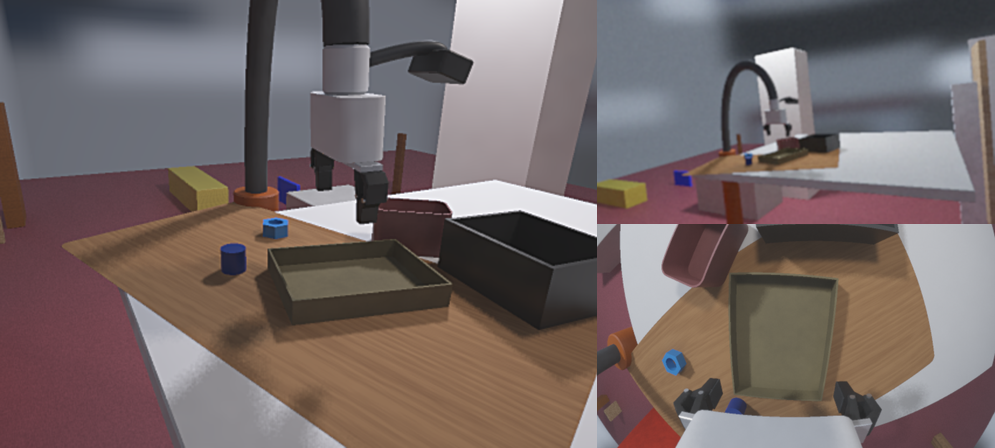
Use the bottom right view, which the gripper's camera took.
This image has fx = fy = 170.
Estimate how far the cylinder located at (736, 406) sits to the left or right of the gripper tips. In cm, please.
7.5 to the left

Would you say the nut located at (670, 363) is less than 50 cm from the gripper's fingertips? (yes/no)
Yes.

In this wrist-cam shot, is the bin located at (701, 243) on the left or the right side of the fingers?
left

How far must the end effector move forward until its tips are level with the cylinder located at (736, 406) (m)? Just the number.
0.078

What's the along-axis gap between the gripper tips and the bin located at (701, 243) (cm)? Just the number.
11.2

